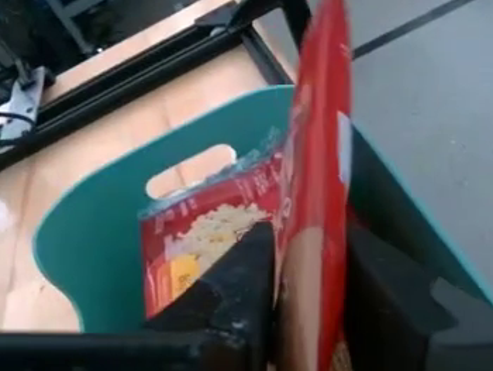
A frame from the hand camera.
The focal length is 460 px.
Measured against the claw, the basket at pixel (89,233) lies left.
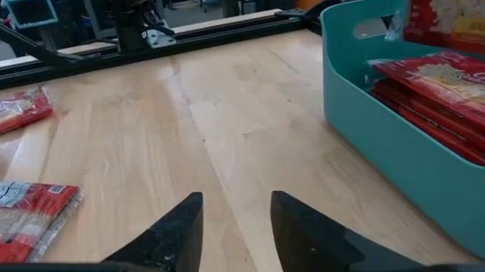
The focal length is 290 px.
Measured against the claw, the basket at pixel (447,185) lies right.
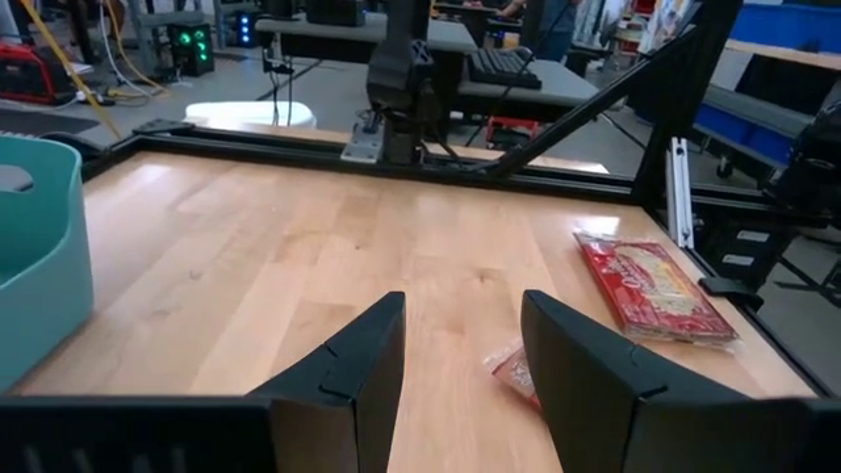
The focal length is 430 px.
Measured against the claw, the basket at pixel (28,323) lies left.
